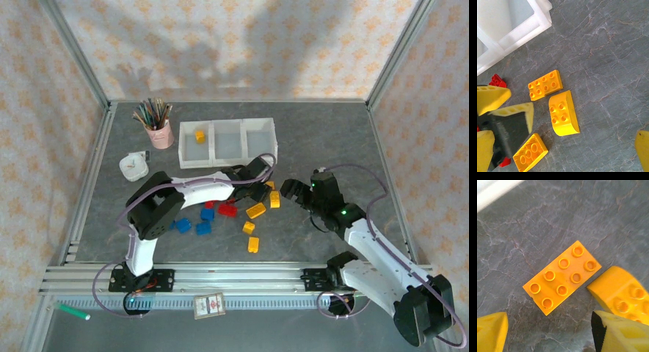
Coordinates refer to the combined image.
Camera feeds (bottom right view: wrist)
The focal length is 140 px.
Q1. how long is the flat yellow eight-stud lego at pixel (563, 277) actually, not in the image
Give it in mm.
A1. Around 63 mm, longest side.

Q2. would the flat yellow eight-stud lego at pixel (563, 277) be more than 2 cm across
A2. yes

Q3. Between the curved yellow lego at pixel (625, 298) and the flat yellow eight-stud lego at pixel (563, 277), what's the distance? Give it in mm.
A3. Looks like 50 mm.

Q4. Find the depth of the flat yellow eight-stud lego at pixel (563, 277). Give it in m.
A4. I'd estimate 0.120 m.

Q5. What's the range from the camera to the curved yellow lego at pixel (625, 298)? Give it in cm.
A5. Approximately 10.7 cm.

